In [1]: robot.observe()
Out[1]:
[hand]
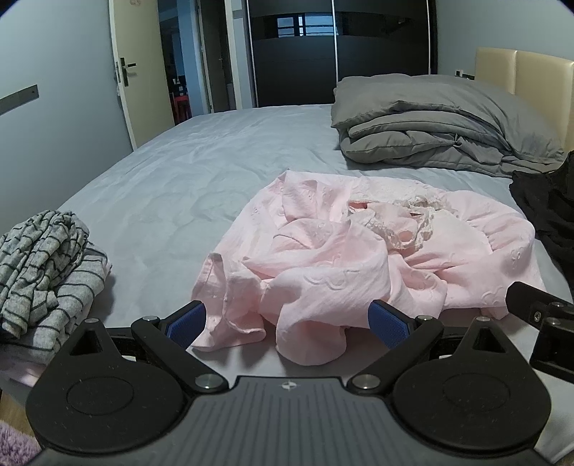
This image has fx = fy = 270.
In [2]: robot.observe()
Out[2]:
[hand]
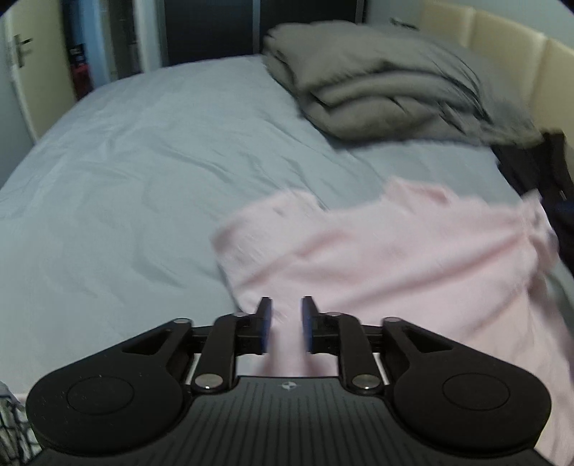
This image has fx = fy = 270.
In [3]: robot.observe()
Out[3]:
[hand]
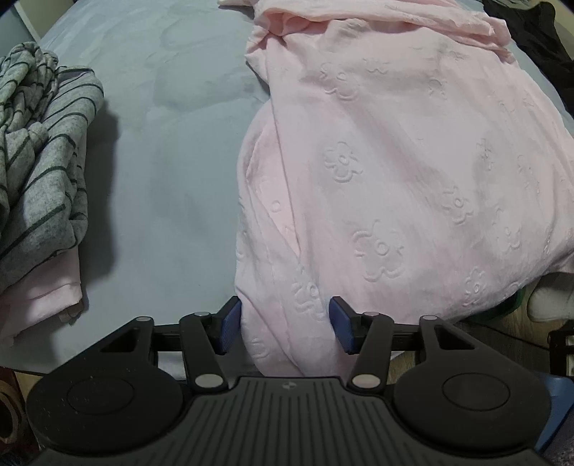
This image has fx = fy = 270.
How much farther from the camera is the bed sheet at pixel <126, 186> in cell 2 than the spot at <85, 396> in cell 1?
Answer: 33.9 centimeters
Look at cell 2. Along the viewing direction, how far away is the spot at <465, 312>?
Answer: 20.9 centimeters
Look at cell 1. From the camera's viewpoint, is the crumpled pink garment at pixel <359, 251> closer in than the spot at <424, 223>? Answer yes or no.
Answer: yes
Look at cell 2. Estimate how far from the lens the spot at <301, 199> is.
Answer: 31.3 centimeters
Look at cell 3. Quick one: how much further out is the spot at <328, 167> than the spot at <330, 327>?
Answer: 4.1 centimeters
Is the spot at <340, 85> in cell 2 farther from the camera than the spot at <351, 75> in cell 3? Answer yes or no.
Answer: yes
